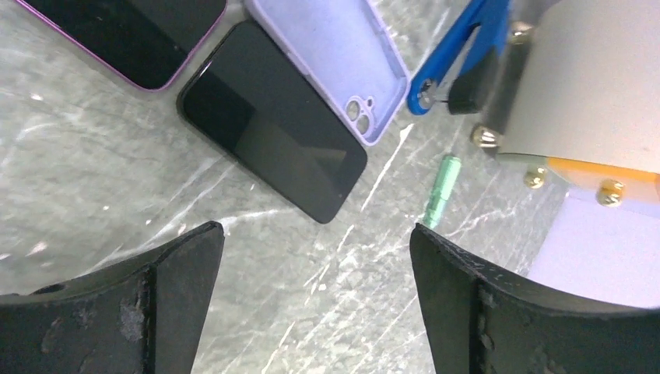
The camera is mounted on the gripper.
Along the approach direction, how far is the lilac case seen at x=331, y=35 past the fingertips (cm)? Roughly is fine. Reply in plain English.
Along the tool axis, the lilac case seen at x=331, y=35 sits beyond the tool tip by 15 centimetres.
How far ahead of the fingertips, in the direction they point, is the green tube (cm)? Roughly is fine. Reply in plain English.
The forward offset of the green tube from the gripper's fingertips along the gripper's axis is 17 centimetres.
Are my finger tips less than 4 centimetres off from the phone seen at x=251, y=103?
no
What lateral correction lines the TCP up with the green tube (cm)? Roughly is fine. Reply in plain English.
The lateral shift required before the jaws line up with the green tube is 14 centimetres right.
